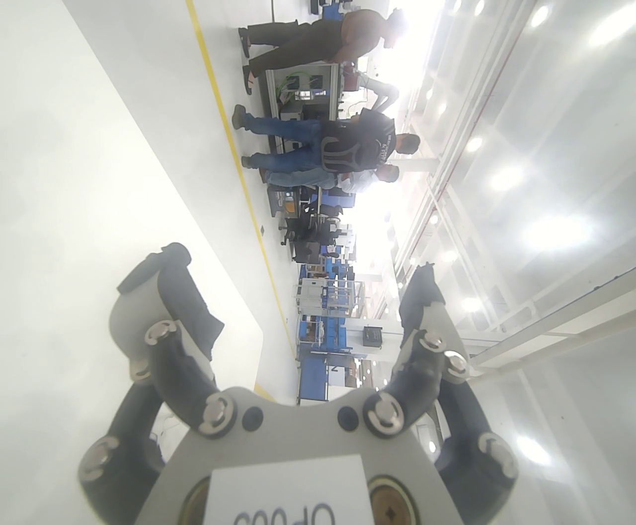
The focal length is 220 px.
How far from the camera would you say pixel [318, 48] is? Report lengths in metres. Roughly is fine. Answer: Approx. 1.97 metres.
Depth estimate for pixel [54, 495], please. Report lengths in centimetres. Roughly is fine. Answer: Approx. 21 centimetres.
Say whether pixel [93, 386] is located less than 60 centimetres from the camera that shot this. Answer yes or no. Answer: Yes.
